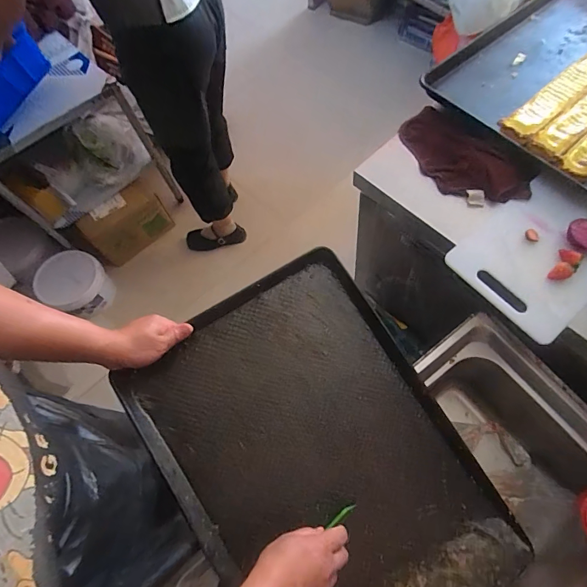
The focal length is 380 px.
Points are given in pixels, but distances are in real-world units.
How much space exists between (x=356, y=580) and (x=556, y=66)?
41.98 inches

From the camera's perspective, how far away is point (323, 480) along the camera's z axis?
0.586 m

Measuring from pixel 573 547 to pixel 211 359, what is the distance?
2.344 feet

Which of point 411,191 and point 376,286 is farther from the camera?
point 376,286

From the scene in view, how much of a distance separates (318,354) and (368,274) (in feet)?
1.306

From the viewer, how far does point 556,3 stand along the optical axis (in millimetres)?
869

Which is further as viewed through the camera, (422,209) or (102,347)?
(422,209)

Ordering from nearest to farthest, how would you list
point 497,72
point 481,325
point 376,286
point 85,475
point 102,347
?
point 85,475 < point 102,347 < point 481,325 < point 497,72 < point 376,286

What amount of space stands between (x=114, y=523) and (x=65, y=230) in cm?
133.2

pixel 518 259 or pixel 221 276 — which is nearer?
pixel 518 259

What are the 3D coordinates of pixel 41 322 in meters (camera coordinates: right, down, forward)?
(-0.304, 0.039, 0.501)

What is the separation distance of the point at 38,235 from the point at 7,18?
101.6 centimetres

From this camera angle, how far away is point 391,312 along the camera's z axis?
1.005 metres

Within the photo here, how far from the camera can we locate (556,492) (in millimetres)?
645

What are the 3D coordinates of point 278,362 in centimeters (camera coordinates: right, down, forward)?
(-2.2, 11.7, 63.4)

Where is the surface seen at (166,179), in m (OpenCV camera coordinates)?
(-0.508, -0.454, 1.670)

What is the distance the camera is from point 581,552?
23.23 inches

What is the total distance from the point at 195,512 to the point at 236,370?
0.212 m

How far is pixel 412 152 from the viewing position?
2.417 feet

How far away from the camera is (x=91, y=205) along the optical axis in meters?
1.487

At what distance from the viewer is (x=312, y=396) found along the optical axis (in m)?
0.621

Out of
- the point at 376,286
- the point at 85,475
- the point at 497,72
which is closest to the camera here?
the point at 85,475

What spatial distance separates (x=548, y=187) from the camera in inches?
25.17
